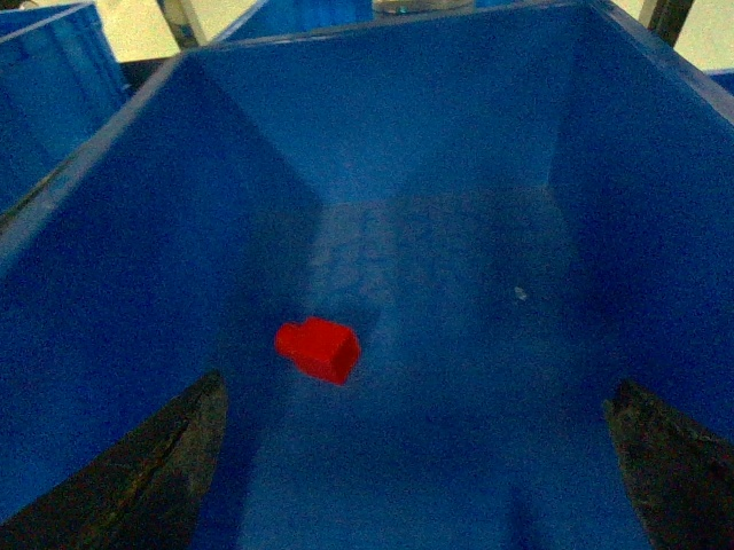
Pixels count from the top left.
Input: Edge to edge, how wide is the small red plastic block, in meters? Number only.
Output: 0.044
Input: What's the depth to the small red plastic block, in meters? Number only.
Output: 0.319
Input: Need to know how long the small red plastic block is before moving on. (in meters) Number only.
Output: 0.063
